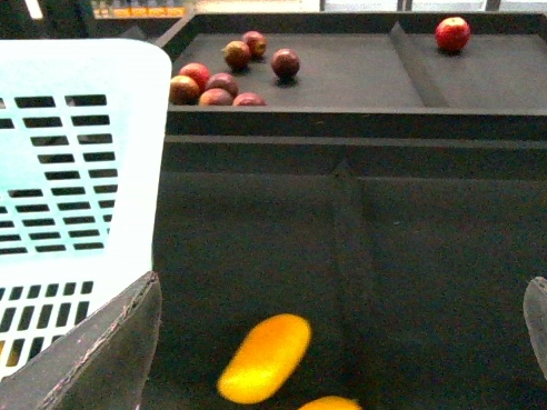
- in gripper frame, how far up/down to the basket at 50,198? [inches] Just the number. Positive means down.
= 4.1
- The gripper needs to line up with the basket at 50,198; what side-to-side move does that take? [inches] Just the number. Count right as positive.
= -8.1
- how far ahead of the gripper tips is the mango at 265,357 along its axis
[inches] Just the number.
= 9.3
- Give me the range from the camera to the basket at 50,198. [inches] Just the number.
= 13.3
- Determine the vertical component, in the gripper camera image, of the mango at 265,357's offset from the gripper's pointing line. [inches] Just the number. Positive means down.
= 12.2
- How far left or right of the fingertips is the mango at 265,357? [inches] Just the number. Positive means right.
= -2.0
